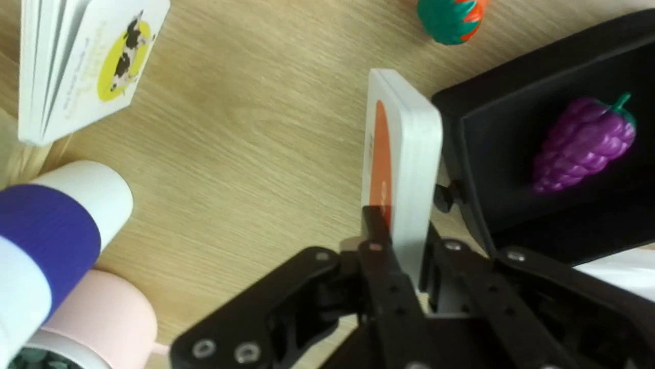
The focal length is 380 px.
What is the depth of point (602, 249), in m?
0.27
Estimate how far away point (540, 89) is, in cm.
28.0
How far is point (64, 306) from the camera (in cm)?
30.7
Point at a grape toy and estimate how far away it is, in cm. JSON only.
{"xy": [583, 146], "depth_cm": 25.4}
